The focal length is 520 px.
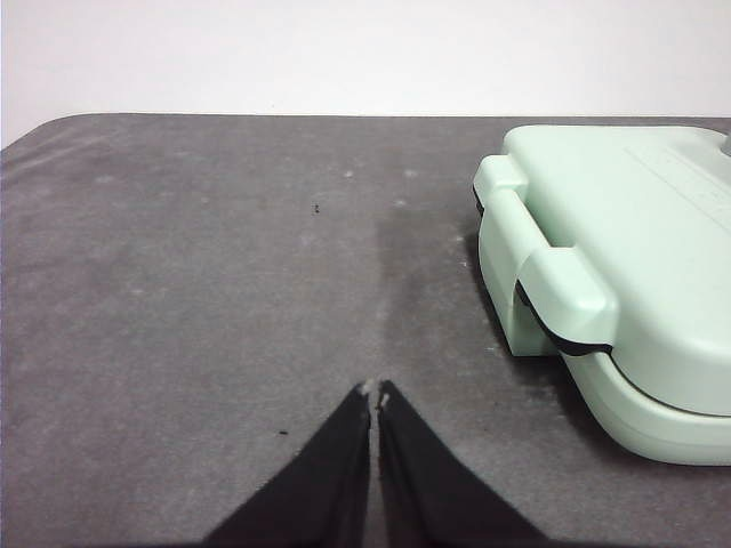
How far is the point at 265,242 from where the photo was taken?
1.354ft

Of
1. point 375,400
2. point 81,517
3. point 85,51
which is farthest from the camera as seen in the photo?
point 85,51

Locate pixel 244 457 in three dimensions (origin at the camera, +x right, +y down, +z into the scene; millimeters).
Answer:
(-61, 86, 246)

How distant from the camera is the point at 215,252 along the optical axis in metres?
0.398

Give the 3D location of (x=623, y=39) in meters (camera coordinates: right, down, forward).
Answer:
(0.317, -0.300, 0.663)

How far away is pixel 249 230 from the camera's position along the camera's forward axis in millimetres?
428

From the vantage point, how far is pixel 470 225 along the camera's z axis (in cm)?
44.2

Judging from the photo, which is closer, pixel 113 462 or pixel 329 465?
pixel 329 465

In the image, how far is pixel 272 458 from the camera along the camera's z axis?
9.70 inches

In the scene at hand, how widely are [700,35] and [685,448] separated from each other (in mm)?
654

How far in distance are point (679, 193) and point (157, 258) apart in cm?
34.7

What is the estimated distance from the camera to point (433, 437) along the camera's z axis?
0.090 m

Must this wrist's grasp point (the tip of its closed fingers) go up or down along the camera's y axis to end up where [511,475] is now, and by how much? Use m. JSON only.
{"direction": "down", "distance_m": 0.063}

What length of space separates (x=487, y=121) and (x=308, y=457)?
0.658 metres

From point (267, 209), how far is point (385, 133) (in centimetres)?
23.7

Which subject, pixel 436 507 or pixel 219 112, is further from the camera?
pixel 219 112

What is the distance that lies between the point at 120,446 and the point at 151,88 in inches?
21.73

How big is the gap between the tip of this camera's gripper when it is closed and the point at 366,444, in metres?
0.020

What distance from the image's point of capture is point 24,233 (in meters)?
0.417

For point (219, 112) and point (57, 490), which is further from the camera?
point (219, 112)

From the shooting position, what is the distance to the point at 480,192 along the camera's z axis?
1.140ft

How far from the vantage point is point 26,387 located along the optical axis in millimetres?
281

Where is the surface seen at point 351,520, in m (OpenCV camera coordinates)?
(-0.004, 0.043, 0.091)

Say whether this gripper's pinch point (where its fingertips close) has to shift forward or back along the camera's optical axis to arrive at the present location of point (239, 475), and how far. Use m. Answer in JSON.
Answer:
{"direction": "forward", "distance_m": 0.115}

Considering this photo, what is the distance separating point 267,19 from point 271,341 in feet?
1.568

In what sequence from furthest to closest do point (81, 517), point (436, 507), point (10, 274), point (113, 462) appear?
point (10, 274) > point (113, 462) > point (81, 517) > point (436, 507)

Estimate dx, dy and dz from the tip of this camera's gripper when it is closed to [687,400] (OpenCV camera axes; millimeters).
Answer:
(118, 18, 76)
